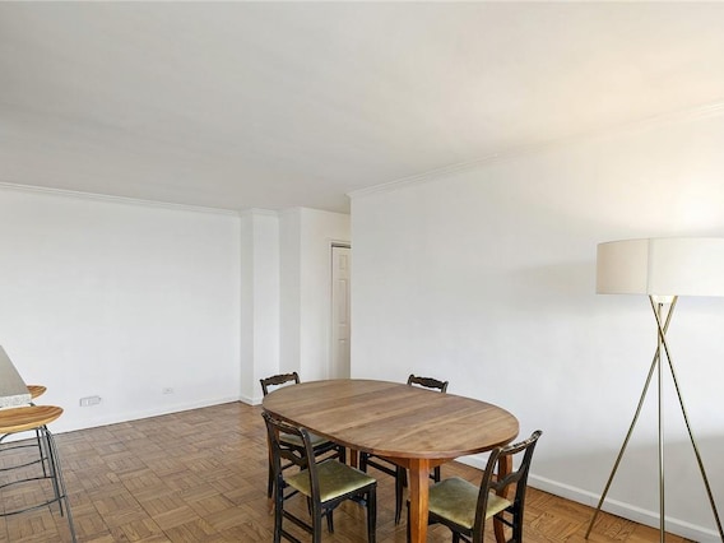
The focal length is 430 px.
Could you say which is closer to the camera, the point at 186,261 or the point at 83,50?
the point at 83,50

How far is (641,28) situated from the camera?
159 centimetres

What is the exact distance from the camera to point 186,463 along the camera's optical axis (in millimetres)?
3452

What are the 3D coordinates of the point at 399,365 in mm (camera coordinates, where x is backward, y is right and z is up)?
(-3881, 341, -849)

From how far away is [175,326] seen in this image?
16.3ft

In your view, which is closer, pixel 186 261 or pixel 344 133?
pixel 344 133

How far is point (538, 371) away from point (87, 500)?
10.3 feet

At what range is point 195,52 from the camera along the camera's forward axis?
1.77 meters

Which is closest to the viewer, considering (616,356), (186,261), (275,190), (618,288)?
(618,288)

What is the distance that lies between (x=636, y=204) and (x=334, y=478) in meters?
2.32

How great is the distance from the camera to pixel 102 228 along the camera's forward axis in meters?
4.47

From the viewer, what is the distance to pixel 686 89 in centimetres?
209

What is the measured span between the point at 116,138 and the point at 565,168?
2943mm

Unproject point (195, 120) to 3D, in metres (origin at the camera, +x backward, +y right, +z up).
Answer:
(-2.46, -0.95, 0.87)

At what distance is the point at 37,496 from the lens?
9.59ft

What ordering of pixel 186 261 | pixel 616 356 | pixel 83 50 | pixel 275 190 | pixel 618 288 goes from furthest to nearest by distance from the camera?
1. pixel 186 261
2. pixel 275 190
3. pixel 616 356
4. pixel 618 288
5. pixel 83 50

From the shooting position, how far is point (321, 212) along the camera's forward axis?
17.4 ft

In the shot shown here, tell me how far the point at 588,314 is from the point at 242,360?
13.4ft

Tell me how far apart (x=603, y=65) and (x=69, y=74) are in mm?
2385

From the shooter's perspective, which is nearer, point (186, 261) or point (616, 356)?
point (616, 356)

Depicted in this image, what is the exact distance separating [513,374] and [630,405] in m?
0.75

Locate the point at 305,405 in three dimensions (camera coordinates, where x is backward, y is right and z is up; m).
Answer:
(-2.49, -0.33, -0.78)

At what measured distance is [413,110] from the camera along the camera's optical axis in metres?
2.35
